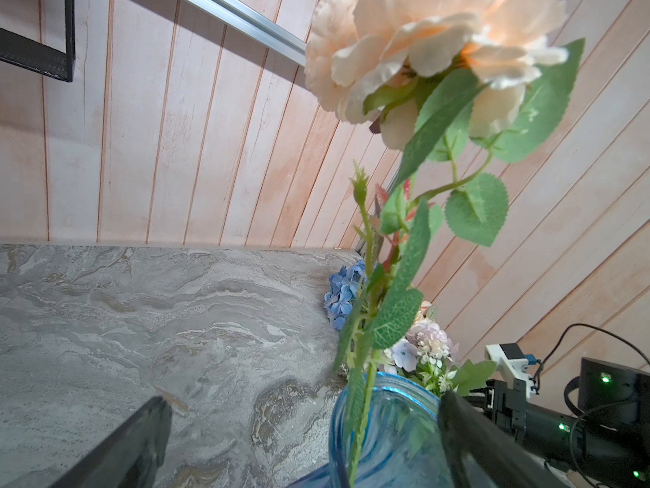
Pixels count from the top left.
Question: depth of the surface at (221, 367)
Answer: Somewhere near 14.2 in.

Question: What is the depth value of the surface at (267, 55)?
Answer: The depth is 18.6 in.

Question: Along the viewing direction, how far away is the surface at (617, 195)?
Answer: Depth: 21.8 in.

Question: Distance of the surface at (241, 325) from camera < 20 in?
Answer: yep

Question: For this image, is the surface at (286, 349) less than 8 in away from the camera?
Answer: nope

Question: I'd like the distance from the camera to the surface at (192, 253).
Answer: Roughly 20.2 in from the viewpoint.

